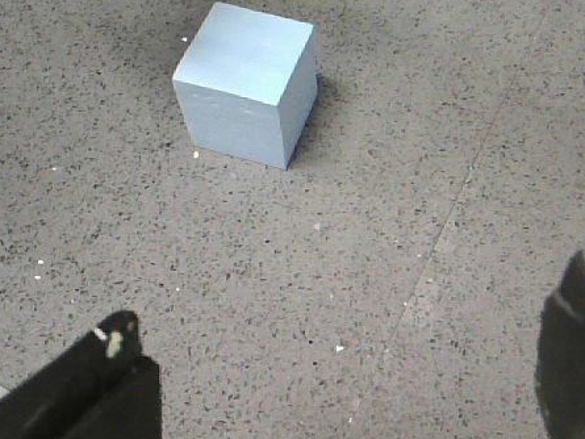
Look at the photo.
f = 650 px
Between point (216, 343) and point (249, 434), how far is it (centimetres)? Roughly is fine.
Straight line: 5 cm.

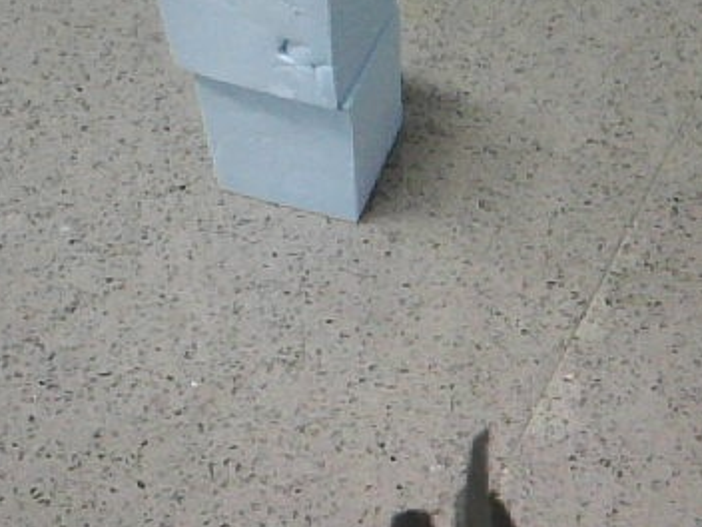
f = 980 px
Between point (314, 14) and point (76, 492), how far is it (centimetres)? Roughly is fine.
Straight line: 17 cm.

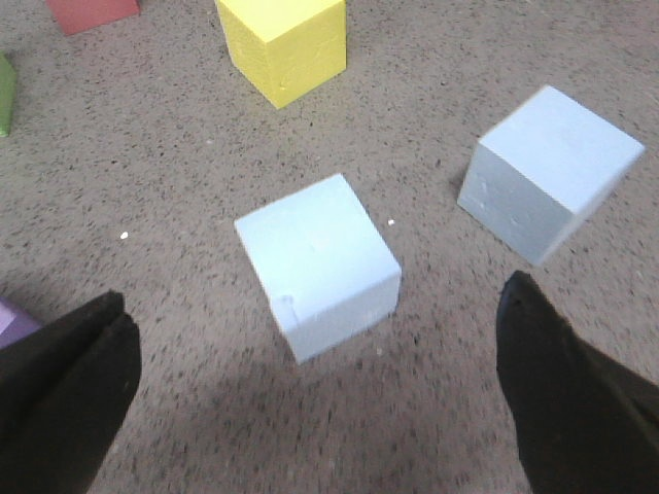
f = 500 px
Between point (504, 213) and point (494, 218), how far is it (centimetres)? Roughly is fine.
Straight line: 1 cm.

